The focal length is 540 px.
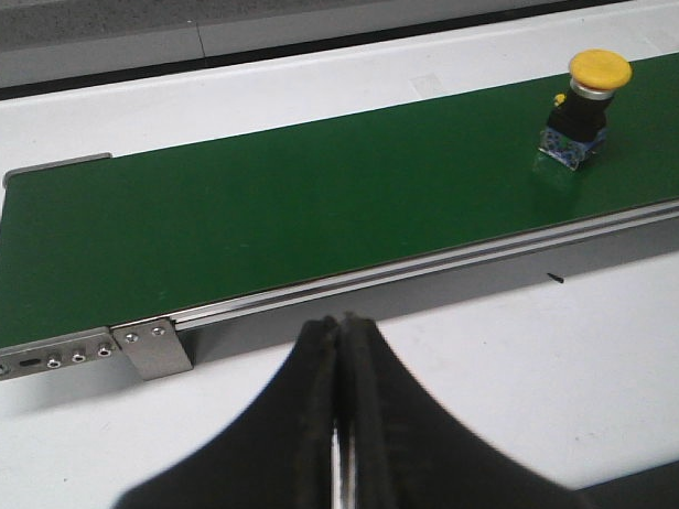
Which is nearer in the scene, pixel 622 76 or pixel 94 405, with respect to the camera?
pixel 622 76

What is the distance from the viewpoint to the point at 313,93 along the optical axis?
563mm

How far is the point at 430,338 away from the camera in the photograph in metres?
0.39

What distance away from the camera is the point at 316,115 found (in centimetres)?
54.2

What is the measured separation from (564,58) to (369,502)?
0.62m

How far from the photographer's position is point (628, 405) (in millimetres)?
358

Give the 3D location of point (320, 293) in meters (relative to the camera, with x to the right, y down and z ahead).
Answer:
(-0.012, 0.025, 0.347)

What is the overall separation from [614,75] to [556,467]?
9.53 inches

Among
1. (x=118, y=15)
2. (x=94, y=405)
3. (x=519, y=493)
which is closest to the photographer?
(x=519, y=493)

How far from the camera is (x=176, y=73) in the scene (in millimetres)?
589

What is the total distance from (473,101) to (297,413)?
0.41 meters

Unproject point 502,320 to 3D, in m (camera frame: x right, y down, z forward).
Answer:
(0.118, 0.048, 0.398)

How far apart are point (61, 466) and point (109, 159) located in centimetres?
21.4

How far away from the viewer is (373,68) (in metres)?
0.58

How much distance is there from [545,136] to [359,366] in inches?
13.51

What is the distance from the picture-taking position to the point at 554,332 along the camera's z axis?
390 millimetres

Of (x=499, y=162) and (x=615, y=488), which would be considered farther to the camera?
(x=499, y=162)

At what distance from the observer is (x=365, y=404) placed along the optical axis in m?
0.08

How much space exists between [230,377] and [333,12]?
40.6 centimetres

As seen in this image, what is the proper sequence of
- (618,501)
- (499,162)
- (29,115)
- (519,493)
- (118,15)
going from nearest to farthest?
1. (519,493)
2. (618,501)
3. (499,162)
4. (118,15)
5. (29,115)

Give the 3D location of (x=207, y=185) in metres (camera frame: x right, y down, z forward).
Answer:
(-0.095, -0.050, 0.390)

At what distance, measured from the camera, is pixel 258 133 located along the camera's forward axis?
16.60 inches

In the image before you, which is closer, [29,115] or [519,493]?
[519,493]
